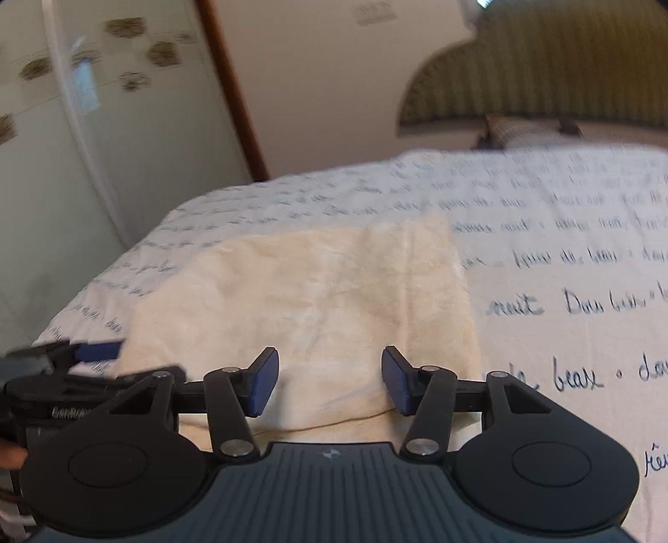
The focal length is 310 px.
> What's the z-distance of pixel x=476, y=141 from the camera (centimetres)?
113.8 cm
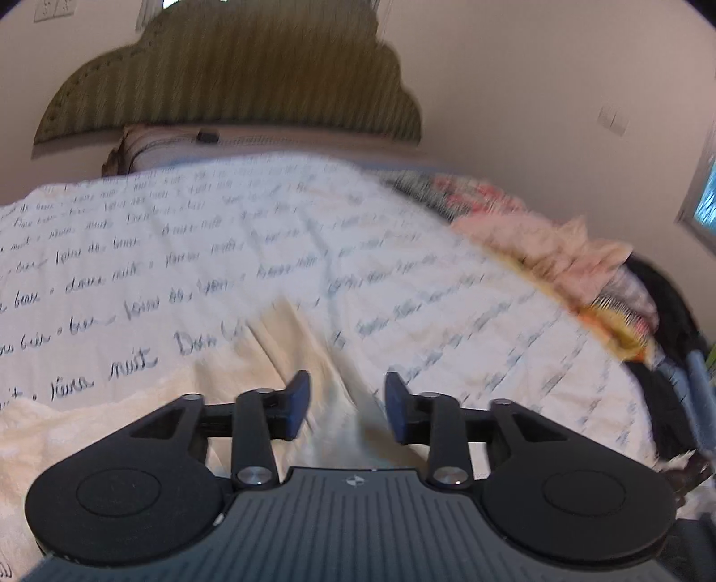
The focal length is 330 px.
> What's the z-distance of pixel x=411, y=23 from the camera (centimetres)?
137.8 cm
